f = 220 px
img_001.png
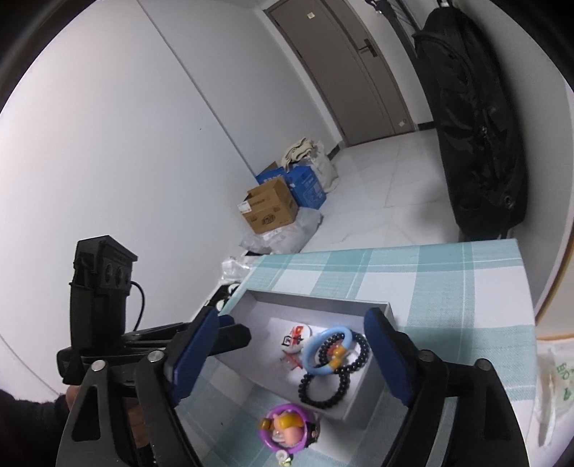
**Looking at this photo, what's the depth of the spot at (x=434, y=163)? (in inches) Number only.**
47.6

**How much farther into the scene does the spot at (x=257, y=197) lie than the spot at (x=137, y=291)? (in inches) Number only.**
13.4

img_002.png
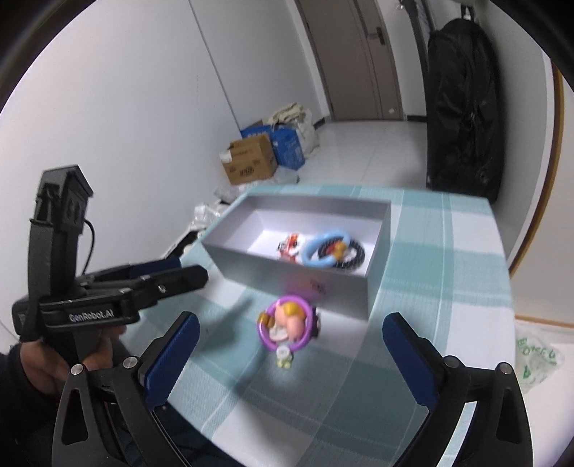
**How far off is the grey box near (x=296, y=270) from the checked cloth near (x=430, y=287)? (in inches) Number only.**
5.2

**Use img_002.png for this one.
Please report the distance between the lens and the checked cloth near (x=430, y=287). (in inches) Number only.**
6.9

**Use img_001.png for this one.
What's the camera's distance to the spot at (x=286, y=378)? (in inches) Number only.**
8.0

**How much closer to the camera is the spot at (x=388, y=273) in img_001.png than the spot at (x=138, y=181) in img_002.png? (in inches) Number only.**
23.9

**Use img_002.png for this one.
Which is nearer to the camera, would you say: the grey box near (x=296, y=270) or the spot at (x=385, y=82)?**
grey box near (x=296, y=270)

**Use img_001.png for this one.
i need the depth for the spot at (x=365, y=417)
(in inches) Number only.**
4.7

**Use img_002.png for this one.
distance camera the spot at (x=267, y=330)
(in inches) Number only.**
7.3

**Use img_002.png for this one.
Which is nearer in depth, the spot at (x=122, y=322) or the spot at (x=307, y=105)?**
spot at (x=122, y=322)

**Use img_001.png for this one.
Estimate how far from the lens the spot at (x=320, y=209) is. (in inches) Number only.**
57.4

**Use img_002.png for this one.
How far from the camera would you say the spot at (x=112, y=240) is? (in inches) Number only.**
30.8

